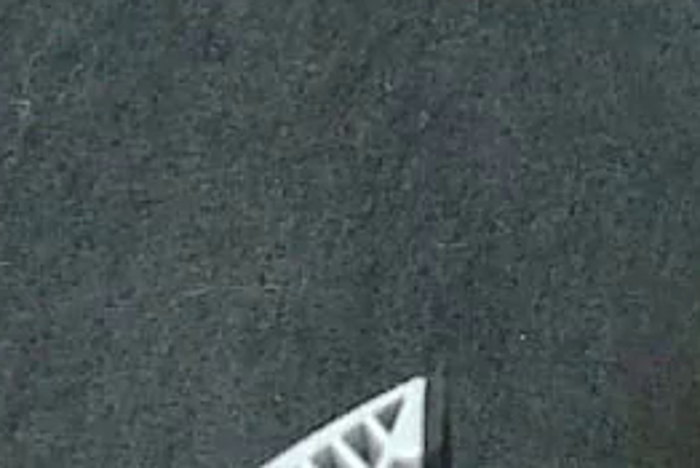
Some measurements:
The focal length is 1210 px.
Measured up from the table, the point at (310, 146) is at 0.0 inches.
